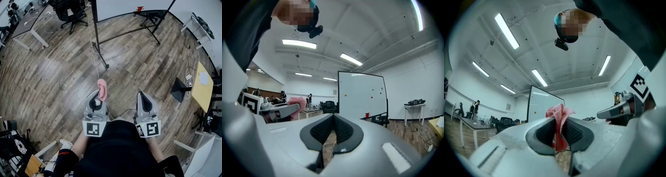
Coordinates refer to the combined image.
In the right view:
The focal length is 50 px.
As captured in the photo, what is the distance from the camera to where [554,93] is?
12.281 feet

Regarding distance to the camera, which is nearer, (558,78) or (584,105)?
(584,105)

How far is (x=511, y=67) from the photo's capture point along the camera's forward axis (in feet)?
7.089

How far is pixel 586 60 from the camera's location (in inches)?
96.00

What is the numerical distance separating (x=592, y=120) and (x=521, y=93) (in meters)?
5.193

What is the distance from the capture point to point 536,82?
11.906 feet

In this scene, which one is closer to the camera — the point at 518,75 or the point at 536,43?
the point at 536,43

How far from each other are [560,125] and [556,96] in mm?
1330

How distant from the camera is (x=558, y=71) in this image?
308.9 cm

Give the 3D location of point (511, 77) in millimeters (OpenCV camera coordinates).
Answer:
(-2873, -735, 2870)

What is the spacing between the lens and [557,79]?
3.703 metres

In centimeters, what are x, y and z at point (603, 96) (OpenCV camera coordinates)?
(330.8, 50.0, 277.4)

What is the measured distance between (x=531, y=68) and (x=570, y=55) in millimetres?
2147

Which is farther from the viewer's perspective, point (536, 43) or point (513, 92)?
point (513, 92)

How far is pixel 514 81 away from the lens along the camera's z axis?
10.498ft

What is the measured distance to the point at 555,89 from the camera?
3654 mm

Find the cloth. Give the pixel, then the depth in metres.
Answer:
[558,124], 0.082 metres

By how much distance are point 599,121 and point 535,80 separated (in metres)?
4.814
